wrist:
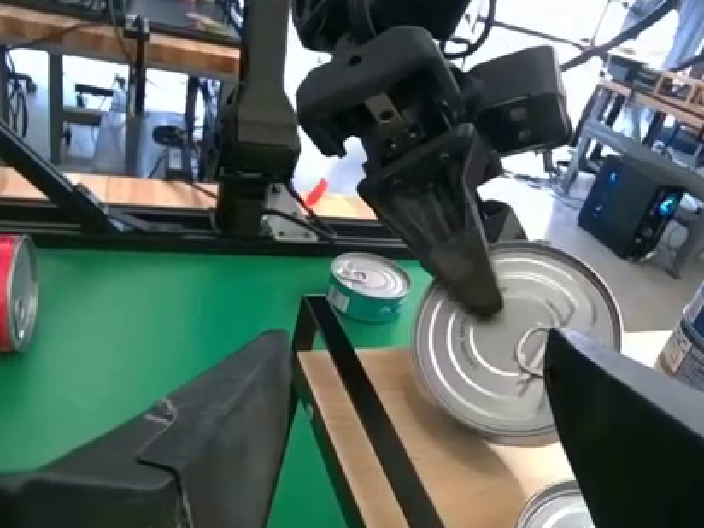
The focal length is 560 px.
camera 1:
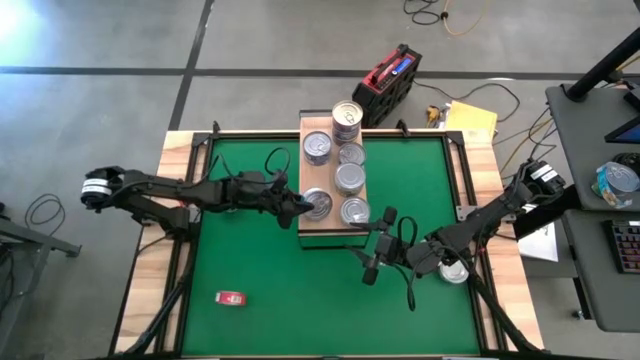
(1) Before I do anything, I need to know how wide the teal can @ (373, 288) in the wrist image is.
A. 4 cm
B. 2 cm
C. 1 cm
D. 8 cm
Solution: D. 8 cm
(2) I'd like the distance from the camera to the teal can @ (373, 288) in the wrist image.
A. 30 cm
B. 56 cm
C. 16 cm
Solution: B. 56 cm
